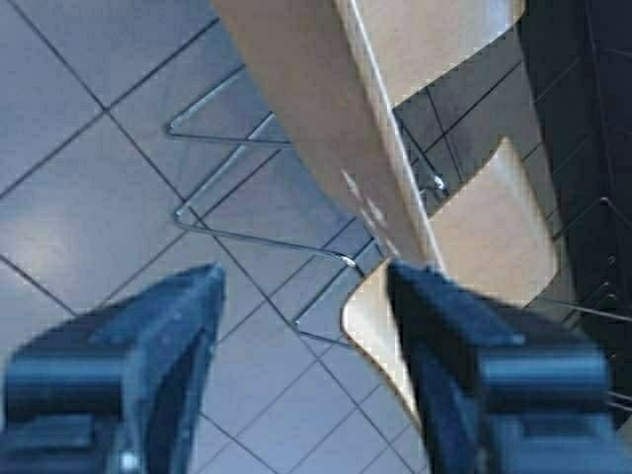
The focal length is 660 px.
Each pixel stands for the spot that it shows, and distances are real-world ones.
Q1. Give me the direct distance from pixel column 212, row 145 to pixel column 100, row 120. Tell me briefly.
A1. About 8.0 inches.

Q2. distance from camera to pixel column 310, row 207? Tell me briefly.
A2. About 53.6 inches.

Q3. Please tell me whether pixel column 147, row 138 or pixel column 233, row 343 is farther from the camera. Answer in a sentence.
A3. I think pixel column 233, row 343.

